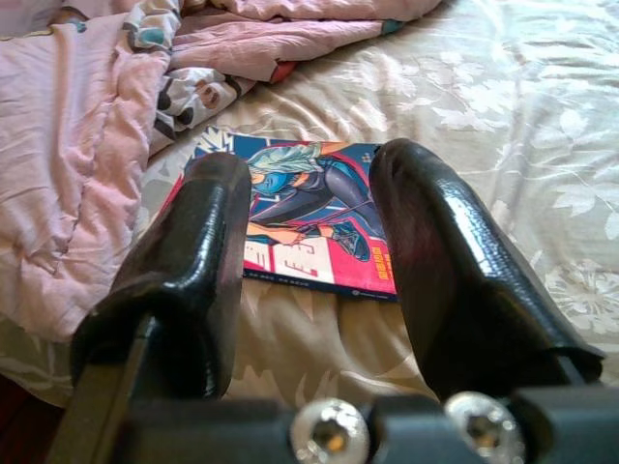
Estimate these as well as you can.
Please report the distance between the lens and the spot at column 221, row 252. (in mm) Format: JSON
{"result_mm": 69}

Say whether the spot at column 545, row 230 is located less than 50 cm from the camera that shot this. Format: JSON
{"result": true}

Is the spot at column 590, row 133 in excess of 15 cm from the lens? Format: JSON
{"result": true}

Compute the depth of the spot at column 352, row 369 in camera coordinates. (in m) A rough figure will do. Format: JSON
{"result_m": 0.26}

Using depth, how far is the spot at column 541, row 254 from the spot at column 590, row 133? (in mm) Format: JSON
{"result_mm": 170}

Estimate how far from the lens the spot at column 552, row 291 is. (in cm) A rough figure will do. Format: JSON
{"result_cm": 27}

